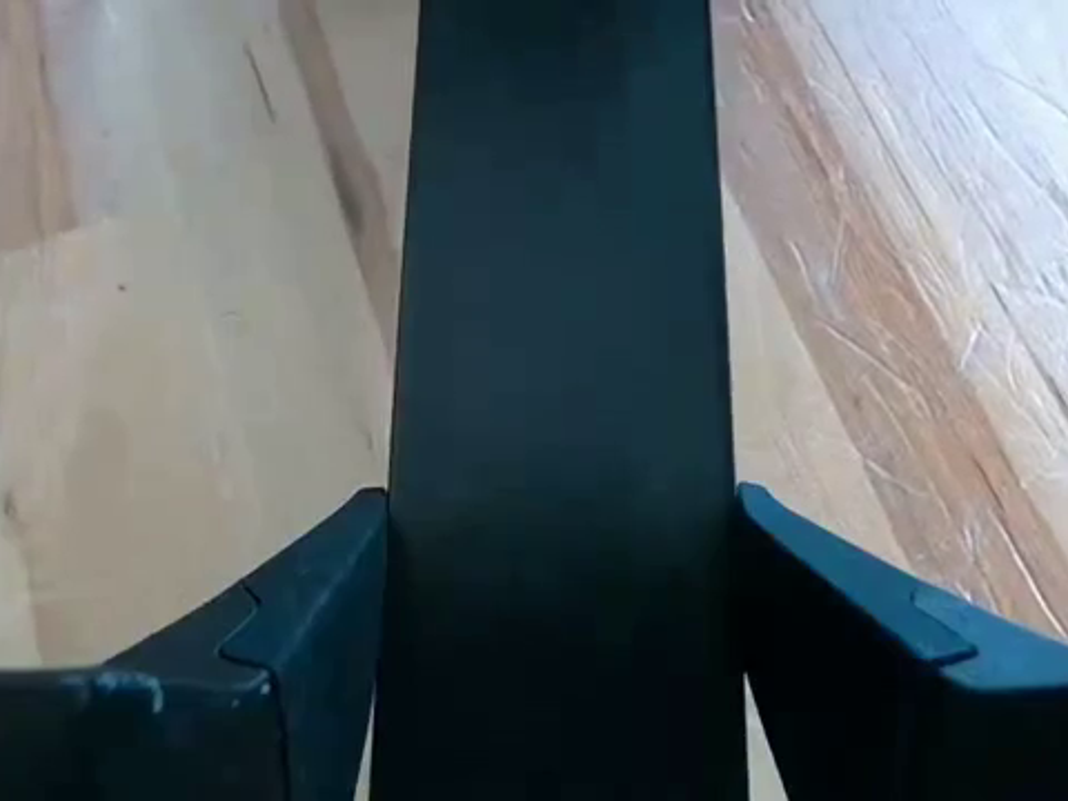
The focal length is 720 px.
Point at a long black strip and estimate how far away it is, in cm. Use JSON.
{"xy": [561, 670], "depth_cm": 8.9}
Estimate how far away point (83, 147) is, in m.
0.182
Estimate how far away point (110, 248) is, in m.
0.175
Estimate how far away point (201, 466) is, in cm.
16.0
